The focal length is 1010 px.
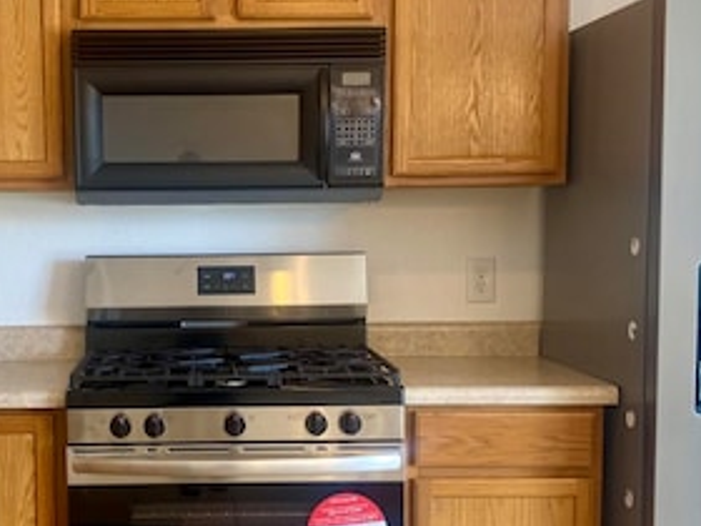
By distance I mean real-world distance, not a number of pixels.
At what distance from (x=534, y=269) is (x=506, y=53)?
0.64 m

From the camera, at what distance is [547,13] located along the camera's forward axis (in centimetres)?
265

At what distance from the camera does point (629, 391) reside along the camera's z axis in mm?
2375

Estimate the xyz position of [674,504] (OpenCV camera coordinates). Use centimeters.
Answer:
(68, 52, 228)

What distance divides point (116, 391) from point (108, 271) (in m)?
0.59

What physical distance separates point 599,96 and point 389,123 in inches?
19.3

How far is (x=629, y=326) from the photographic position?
239 cm

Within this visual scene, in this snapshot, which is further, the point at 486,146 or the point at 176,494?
the point at 486,146

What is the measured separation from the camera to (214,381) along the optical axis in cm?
228

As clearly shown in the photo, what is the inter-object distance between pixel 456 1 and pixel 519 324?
909 millimetres

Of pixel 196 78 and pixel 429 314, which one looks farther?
pixel 429 314

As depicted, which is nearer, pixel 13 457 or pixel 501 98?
pixel 13 457

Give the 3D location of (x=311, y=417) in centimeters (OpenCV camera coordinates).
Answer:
(-9, 34, 225)

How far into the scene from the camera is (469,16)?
2.62 m

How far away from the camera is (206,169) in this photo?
2480 millimetres

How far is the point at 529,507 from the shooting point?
2438 millimetres

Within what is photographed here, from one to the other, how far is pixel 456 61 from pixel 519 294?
0.71m

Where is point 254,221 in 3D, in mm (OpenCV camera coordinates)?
(-274, -115, 2854)

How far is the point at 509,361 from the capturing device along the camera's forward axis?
2.83 m

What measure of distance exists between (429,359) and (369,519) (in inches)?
25.6

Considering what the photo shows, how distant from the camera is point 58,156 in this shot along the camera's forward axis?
2.49m
